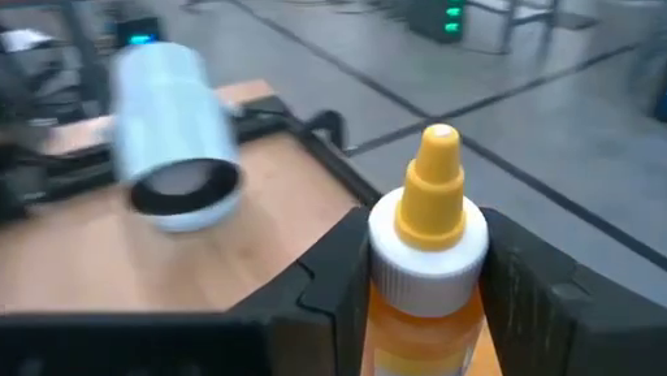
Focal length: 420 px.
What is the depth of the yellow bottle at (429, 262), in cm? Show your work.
Real size ≈ 2.3 cm
Opposite edges: (372, 259), (481, 265)
Size in the image = sqrt((481 - 372)^2 + (265 - 259)^2) = 109 px
Distance = focal length * real size / size in the image = 420 * 2.3 / 109 = 8.9 cm
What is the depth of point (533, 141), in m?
2.291
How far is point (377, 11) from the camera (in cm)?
419.1
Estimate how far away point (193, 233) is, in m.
0.460
